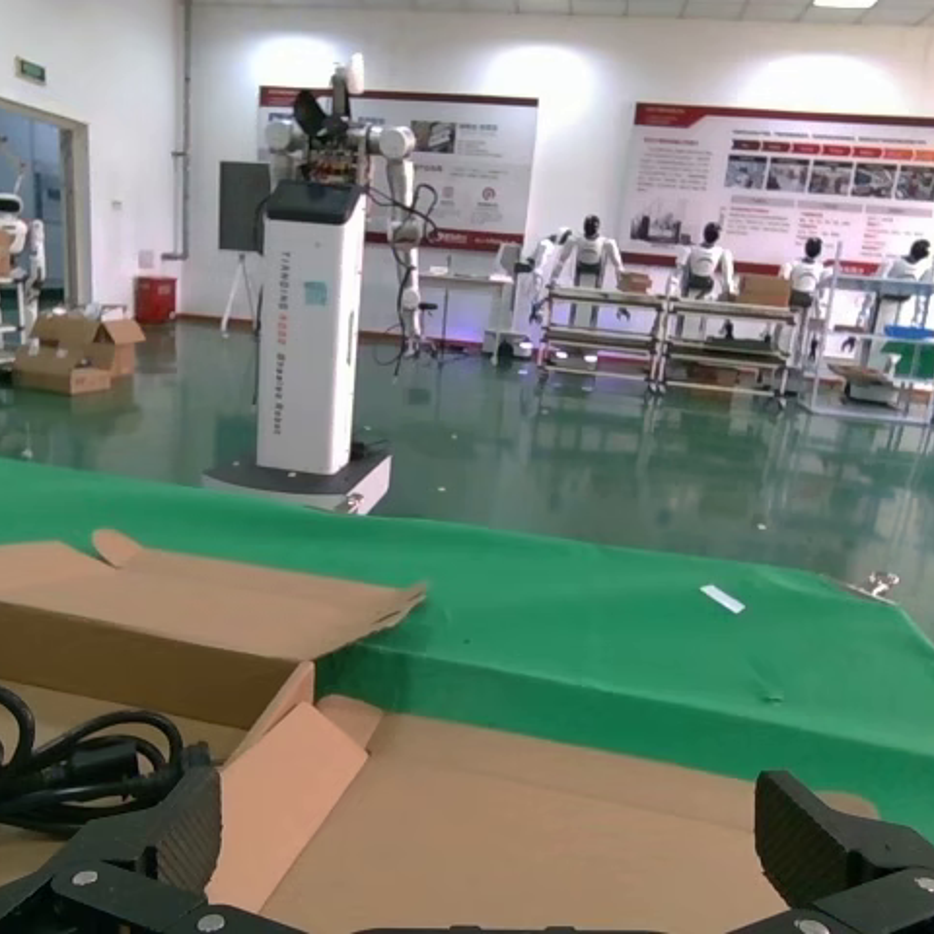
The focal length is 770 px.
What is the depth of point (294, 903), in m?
0.32
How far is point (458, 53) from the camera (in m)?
6.00
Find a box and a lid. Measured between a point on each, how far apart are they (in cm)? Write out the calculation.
Box: at (761, 290), depth ≈ 563.7 cm
Lid: at (224, 604), depth ≈ 56.4 cm
Offset across the image ≈ 298.6 cm
Depth offset = 563.7 − 56.4 = 507.3 cm
Straight-line distance = √(offset across the image² + depth offset²) = √(298.6² + 507.3²) = 588.7 cm
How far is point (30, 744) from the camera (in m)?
0.36
